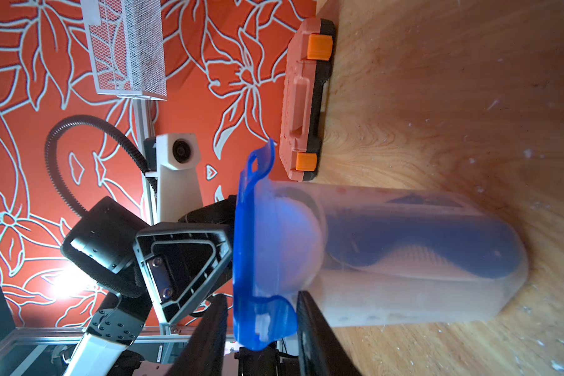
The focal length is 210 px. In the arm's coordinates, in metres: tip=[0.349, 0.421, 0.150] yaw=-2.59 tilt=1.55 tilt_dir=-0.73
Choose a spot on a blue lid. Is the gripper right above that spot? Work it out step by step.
Blue lid: pixel (270, 314)
Going straight down, the gripper lands at: (292, 305)
Gap right in the image ≈ 0.003 m
Gap up in the image ≈ -0.004 m
Image right, in the arm's axes = (cos(yaw), sin(yaw)) = (cos(-2.59), sin(-2.59)) = (-0.852, -0.524)
Image up, in the arm's axes = (-sin(yaw), cos(yaw)) = (0.524, -0.852)
Move = gap right × image right + gap up × image up = 0.003 × (-0.852, -0.524) + (-0.004) × (0.524, -0.852) = (-0.005, 0.002) m
New position = tip + move = (0.349, 0.421) + (-0.005, 0.002) = (0.344, 0.423) m
Length of the move = √((-0.005)² + 0.002²) = 0.005 m
Lined up (within 0.02 m)? 0.005 < 0.02, so yes
